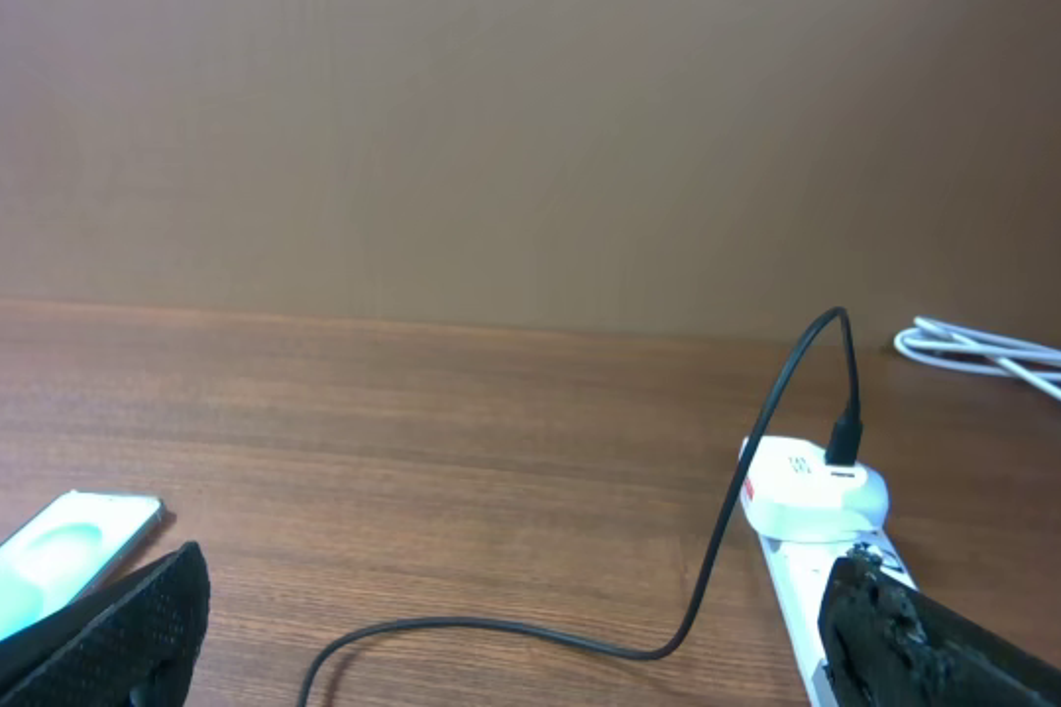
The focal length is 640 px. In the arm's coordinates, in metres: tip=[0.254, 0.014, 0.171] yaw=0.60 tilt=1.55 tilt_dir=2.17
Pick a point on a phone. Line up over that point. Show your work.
Phone: pixel (71, 546)
Spot straight below the gripper: below the image
Gap right in the image ~ -0.238 m
Gap up in the image ~ 0.190 m
Image right, in the arm's axes = (cos(yaw), sin(yaw)) = (cos(0.60), sin(0.60)) = (0.825, 0.565)
Image up, in the arm's axes = (-sin(yaw), cos(yaw)) = (-0.565, 0.825)
Move = gap right * image right + gap up * image up = -0.238 * (0.825, 0.565) + 0.190 * (-0.565, 0.825) = (-0.304, 0.022) m
Goal = tip + move = (0.254, 0.014) + (-0.304, 0.022) = (-0.050, 0.036) m
Distance to move = sqrt((-0.304)**2 + 0.022**2) = 0.305 m
Lined up to begin with (within 0.02 m)? 0.305 >= 0.02, so no
